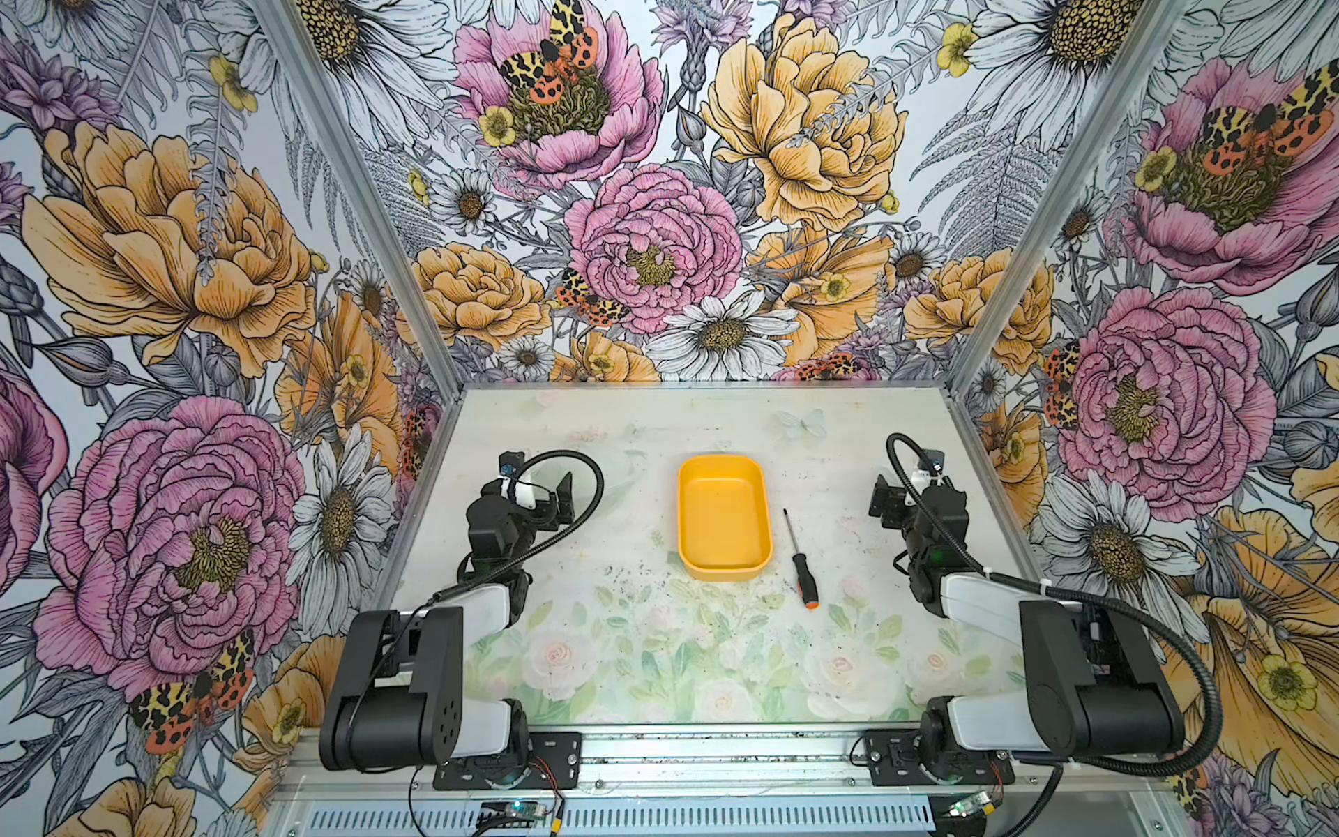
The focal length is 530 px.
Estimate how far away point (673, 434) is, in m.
1.147
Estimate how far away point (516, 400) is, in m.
1.225
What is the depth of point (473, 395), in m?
1.232
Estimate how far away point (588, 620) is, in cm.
89.0
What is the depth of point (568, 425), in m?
1.166
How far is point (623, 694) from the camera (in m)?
0.816
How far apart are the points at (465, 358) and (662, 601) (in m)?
0.727
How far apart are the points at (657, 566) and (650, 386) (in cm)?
48.0
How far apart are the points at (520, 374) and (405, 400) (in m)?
0.263
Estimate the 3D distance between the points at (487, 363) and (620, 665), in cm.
75.5
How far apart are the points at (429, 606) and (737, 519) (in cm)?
61.6
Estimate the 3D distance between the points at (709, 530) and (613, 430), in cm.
31.9
